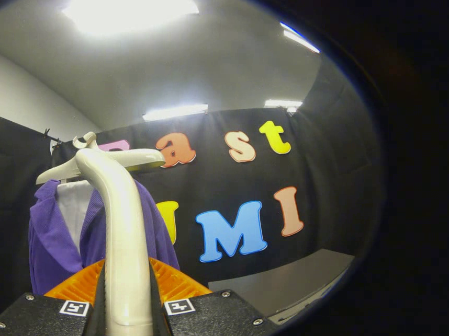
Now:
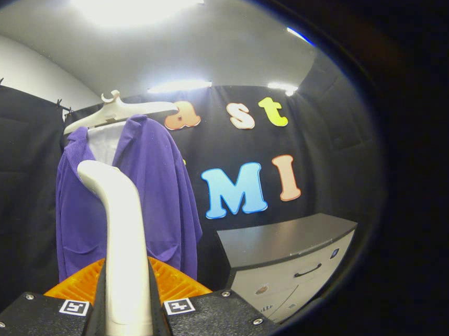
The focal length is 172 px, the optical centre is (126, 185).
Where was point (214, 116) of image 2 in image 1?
[210, 149]
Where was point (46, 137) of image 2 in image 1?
[32, 172]
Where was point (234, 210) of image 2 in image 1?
[230, 253]
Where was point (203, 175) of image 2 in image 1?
[198, 218]
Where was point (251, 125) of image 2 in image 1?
[252, 156]
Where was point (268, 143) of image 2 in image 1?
[269, 176]
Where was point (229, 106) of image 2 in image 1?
[228, 135]
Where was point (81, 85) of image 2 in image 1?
[71, 111]
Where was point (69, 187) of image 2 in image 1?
[37, 250]
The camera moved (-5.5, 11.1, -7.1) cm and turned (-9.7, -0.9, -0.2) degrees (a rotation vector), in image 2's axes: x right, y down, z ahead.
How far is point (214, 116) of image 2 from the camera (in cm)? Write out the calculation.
Same point in image 1: (210, 149)
Lens distortion: too large to triangulate
Estimated depth ~ 88.8 cm
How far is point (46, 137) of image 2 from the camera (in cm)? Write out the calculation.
Same point in image 1: (32, 172)
Lens distortion: too large to triangulate
Estimated depth ~ 114.7 cm
